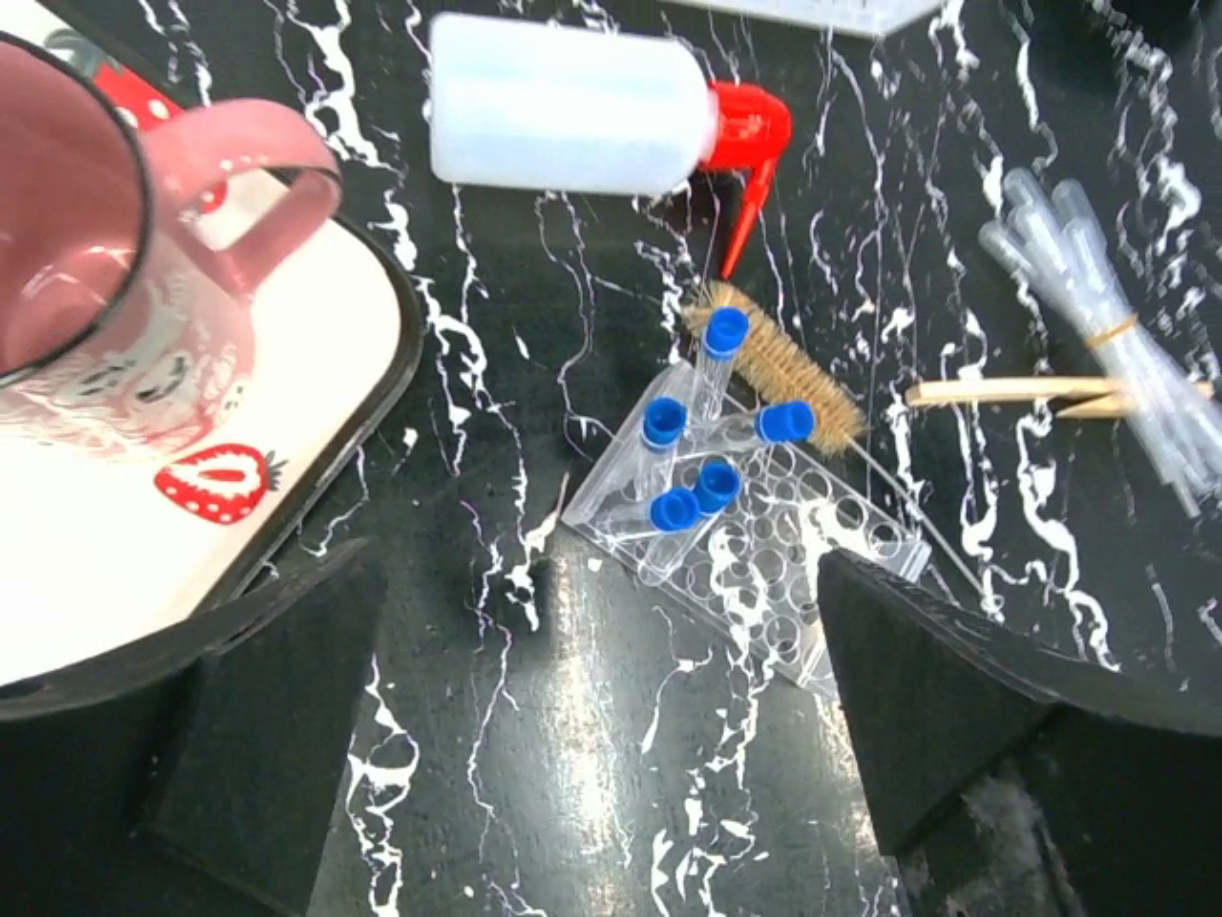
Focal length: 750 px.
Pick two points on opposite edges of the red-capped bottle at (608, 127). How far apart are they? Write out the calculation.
Real size ≈ 14.7 cm
Edges: (431, 68), (771, 182)
Size in pixels = √((771 − 431)² + (182 − 68)²) = 359 px
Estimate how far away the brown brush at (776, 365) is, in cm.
32.0
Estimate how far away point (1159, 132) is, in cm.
41.7
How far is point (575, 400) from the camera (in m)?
0.314
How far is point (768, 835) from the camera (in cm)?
31.1
